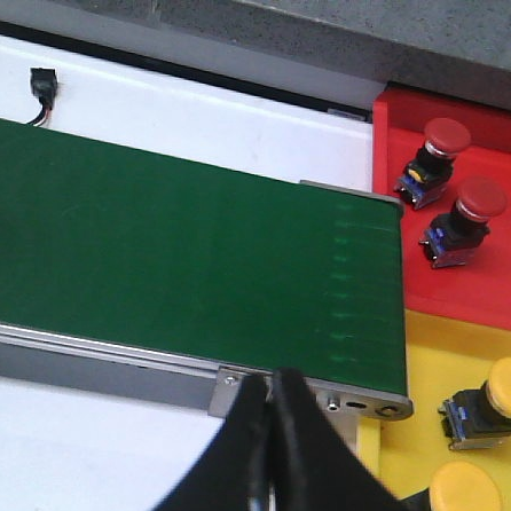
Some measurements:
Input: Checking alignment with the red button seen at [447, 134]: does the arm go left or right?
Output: right
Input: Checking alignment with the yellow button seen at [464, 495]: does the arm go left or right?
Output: right
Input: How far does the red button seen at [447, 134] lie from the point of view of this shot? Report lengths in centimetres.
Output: 45.0 cm
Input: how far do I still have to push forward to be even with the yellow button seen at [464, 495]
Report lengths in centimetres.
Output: 13.0 cm
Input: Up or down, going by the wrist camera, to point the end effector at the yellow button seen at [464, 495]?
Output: down
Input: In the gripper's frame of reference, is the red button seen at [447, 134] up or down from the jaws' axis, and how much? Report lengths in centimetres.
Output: 0.8 cm up
